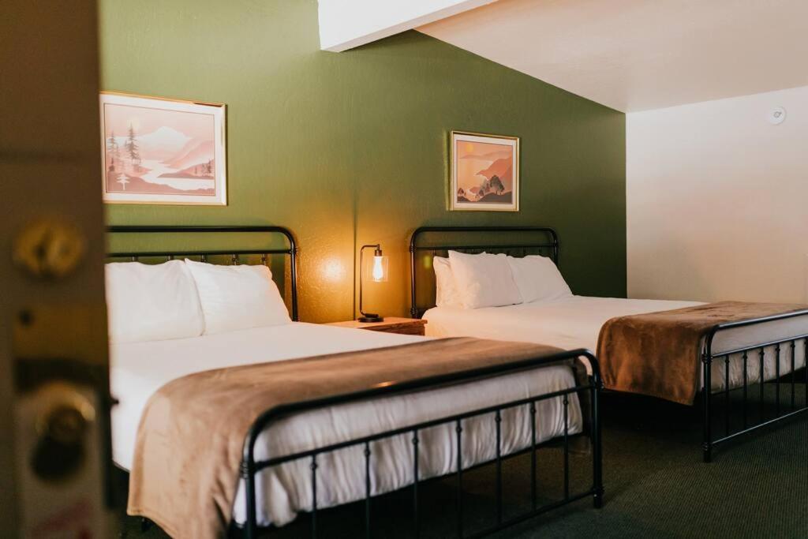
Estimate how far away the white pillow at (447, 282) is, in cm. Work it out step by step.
Edges: (445, 257), (448, 307)
True size: about 33.8 cm
Size in the image = sqrt((448 - 445)^2 + (307 - 257)^2) = 50 px
Focal length: about 730 px
Distance from the camera = focal length * true size / size in the image = 730 * 33.8 / 50 = 493.5 cm
